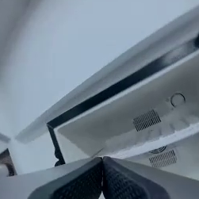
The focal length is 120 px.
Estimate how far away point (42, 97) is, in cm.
103.6
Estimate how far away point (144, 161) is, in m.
0.375
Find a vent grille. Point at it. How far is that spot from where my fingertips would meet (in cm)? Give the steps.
Where the fingertips would meet: at (96, 157), depth ~ 10.7 cm
Vent grille: at (147, 120), depth ~ 37.2 cm
Ahead = object depth - fingertip depth = 37.2 - 10.7 = 26.5 cm
Right of the fingertips ~ 15.0 cm
Down from the fingertips ~ 0.8 cm
Distance = sqrt(ahead**2 + right**2 + down**2) = sqrt(26.5**2 + 15.0**2 + 0.8**2) = 30.5 cm
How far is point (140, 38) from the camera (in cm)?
60.3
